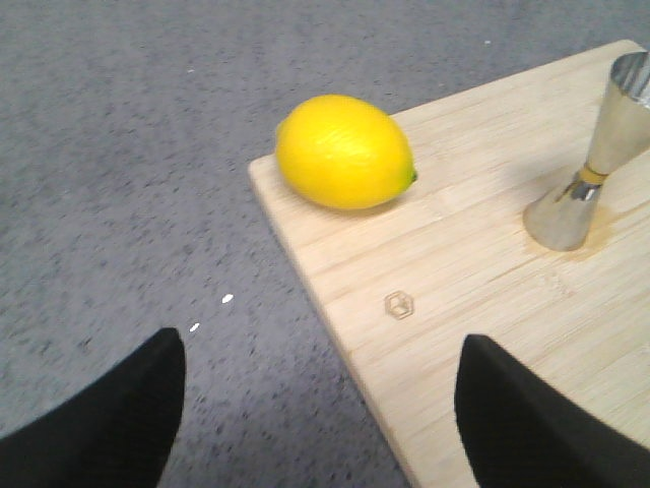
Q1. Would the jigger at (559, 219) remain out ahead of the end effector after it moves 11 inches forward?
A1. no

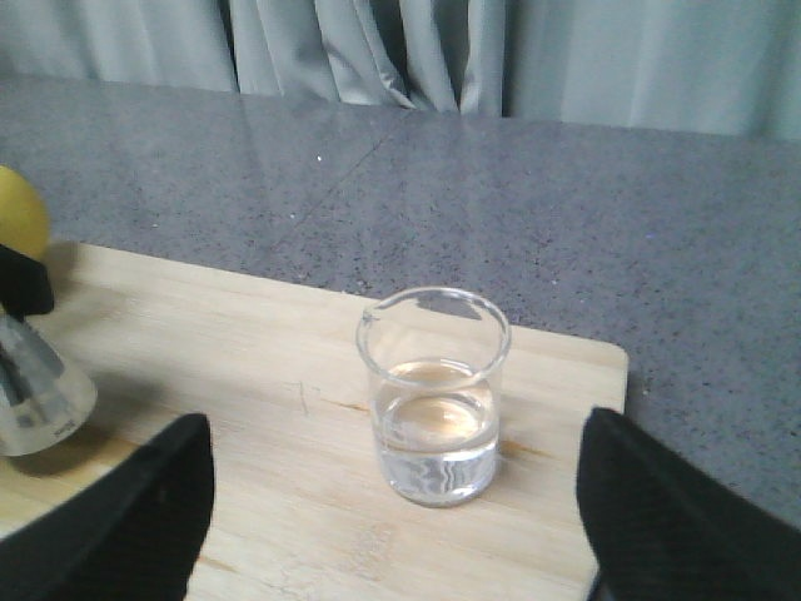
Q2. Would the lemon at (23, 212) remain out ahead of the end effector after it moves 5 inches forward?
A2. yes

